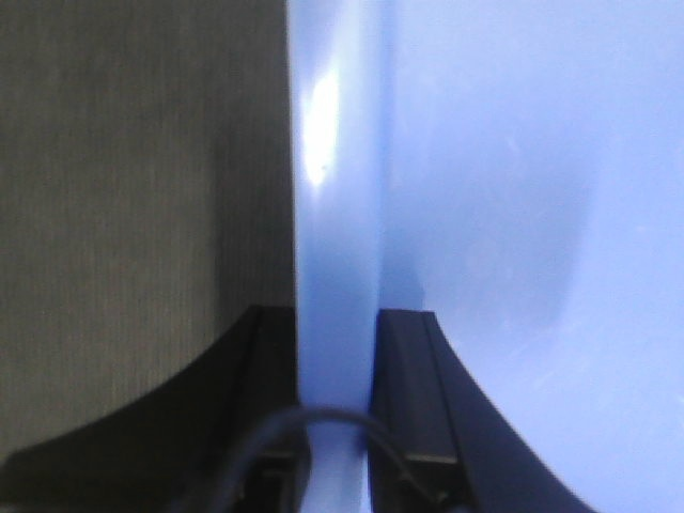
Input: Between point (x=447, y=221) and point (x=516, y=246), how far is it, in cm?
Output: Roughly 2.1 cm in a straight line.
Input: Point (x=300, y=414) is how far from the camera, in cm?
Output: Close to 7.8 cm.
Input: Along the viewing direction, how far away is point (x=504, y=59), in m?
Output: 0.128 m.
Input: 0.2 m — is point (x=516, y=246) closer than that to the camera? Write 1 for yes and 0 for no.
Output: 1
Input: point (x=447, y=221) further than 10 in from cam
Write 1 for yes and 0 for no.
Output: 0
